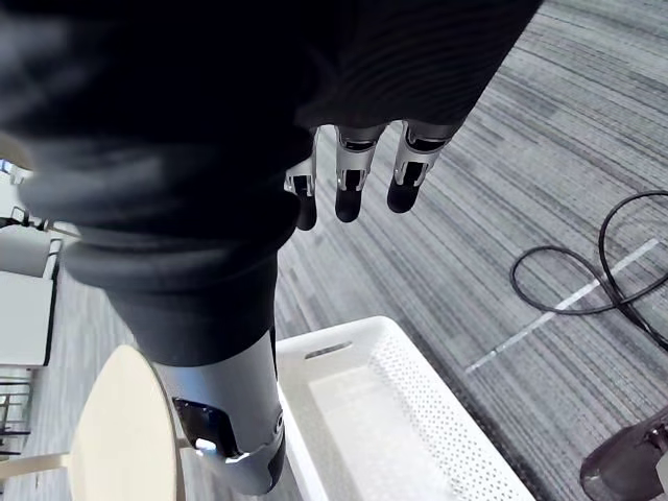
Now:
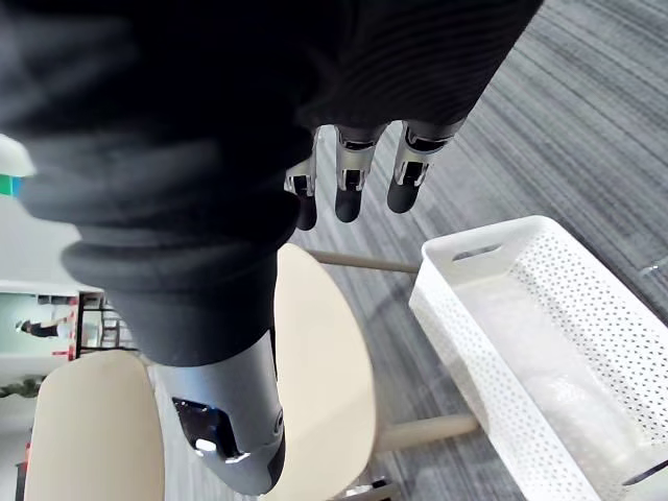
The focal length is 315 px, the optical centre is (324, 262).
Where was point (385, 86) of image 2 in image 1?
on the gripper
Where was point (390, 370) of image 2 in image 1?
hidden
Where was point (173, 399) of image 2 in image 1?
on the gripper
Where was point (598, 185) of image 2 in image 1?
[429, 290]
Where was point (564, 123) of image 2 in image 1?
[404, 234]
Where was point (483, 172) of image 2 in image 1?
[349, 269]
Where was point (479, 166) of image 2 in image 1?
[346, 263]
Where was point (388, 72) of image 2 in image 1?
on the gripper
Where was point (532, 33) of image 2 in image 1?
[383, 158]
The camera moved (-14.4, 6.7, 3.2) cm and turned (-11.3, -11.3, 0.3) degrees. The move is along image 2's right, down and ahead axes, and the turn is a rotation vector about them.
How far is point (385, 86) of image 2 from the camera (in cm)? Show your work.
Same point in image 1: it moves with the camera, so can't triangulate
Depth by eye ≈ 7.5 cm
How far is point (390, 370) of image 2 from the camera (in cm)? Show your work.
Same point in image 1: hidden, so can't triangulate
Depth by eye ≈ 82.5 cm
